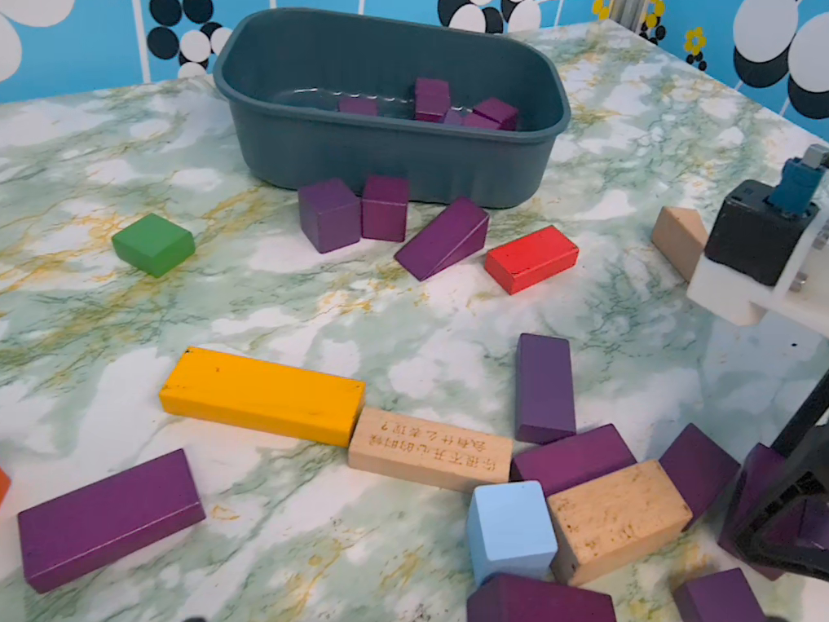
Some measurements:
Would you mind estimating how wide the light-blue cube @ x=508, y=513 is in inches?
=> 1.4 inches
